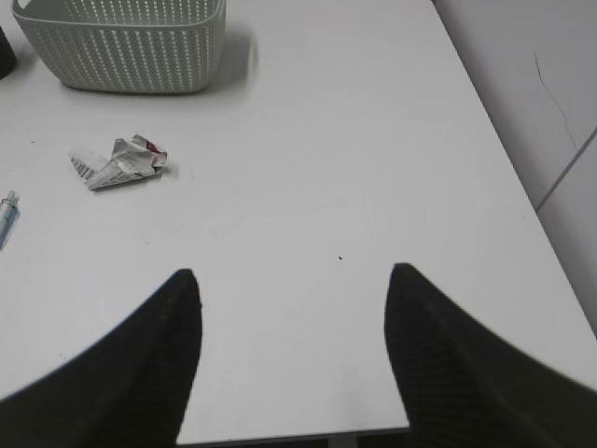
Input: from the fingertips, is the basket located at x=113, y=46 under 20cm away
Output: nope
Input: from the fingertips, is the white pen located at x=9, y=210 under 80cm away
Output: yep
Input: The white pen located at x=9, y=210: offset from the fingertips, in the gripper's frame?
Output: left by 24.3cm; down by 9.5cm; forward by 27.0cm
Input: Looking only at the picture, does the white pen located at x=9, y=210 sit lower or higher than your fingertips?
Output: higher
